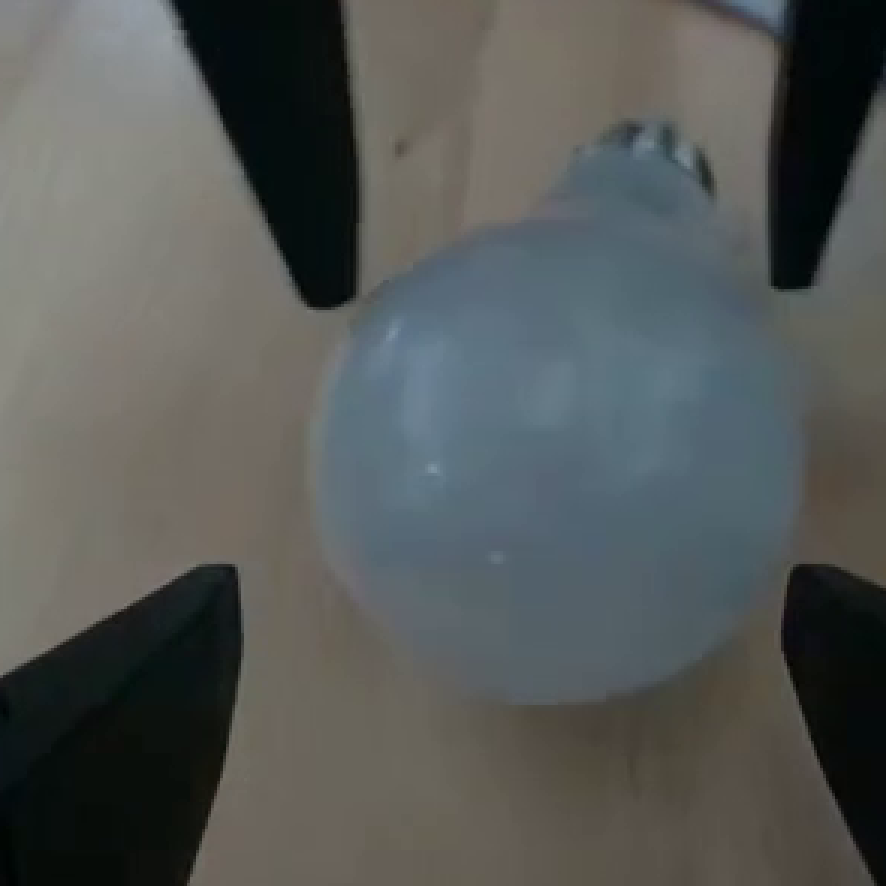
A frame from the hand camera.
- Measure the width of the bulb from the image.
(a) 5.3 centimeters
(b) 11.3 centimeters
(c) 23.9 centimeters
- a
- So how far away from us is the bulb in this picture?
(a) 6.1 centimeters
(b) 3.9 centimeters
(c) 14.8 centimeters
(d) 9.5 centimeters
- d
